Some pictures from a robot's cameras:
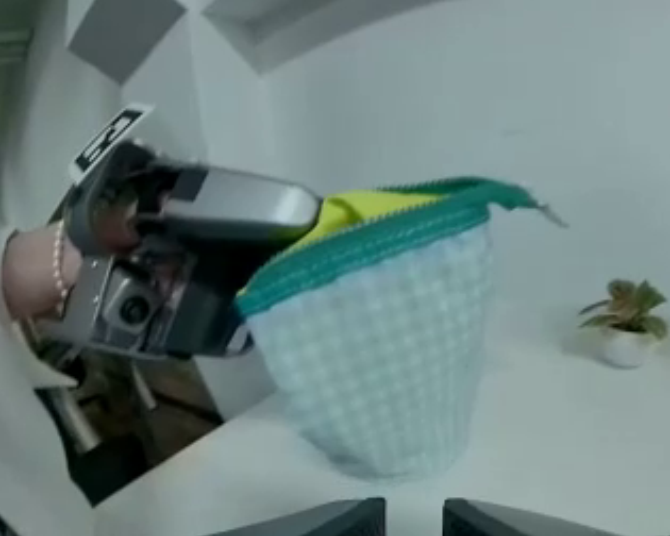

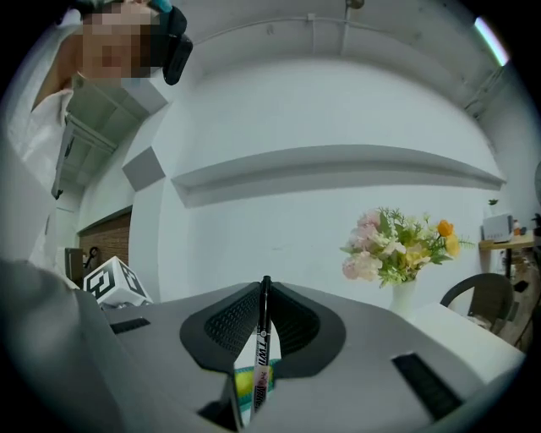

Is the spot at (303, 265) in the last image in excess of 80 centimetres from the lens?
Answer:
No
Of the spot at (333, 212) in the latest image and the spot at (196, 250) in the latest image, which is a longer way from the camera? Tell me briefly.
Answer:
Farther: the spot at (196, 250) in the latest image
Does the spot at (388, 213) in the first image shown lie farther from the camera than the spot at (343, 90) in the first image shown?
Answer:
No
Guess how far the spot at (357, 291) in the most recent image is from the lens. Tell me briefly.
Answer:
50.4 centimetres.
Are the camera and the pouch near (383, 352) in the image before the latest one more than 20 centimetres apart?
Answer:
No
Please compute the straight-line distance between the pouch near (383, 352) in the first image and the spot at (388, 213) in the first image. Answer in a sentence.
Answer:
It comes to 5.7 centimetres.
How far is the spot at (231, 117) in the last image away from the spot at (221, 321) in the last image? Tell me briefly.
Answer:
Roughly 90.3 centimetres.
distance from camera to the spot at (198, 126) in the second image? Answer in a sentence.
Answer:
Its depth is about 67.8 centimetres.
